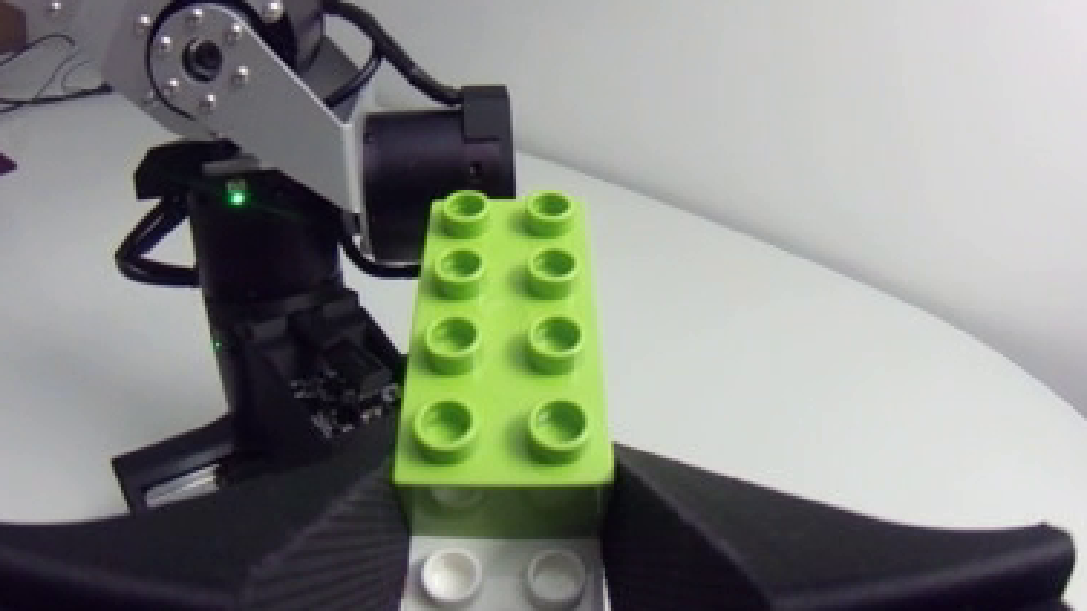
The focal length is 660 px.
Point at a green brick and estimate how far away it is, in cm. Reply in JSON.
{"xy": [503, 459], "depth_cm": 9.6}
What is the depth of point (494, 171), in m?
0.22
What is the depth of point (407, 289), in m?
0.55
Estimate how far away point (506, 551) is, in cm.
10.2
